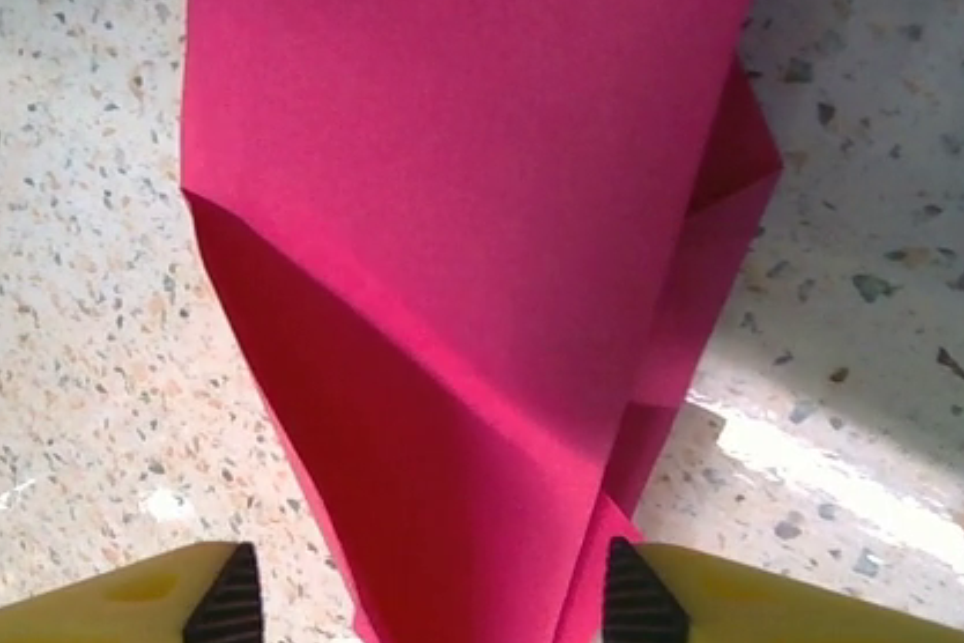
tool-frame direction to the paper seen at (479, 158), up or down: up
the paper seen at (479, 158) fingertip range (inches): 2.0
